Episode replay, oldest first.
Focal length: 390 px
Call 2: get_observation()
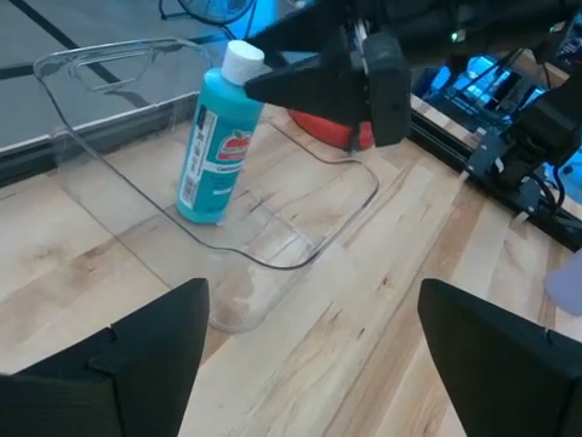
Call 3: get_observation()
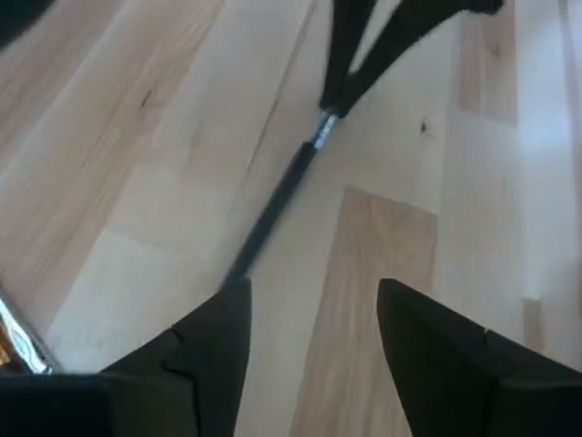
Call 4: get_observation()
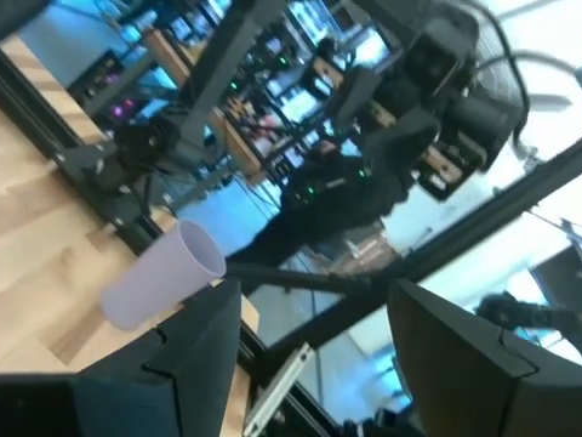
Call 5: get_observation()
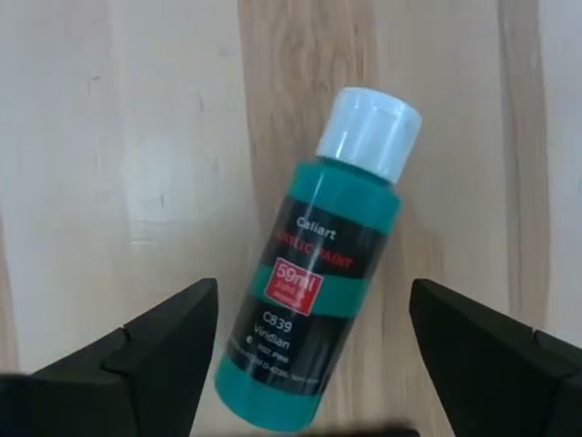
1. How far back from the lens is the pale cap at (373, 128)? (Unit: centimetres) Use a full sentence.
Along the camera's viewing axis, the pale cap at (373, 128) is 10.9 centimeters out.
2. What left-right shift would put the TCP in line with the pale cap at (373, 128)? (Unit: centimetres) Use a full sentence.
To be in line with the pale cap at (373, 128), the fingertips should slide 1.4 centimeters right.
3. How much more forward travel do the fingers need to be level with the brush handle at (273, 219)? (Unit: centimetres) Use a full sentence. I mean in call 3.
In the gripper's forward direction, the gap from the tips to the brush handle at (273, 219) measures 5.8 centimeters.
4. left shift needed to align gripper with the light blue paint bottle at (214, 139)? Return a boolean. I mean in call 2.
true
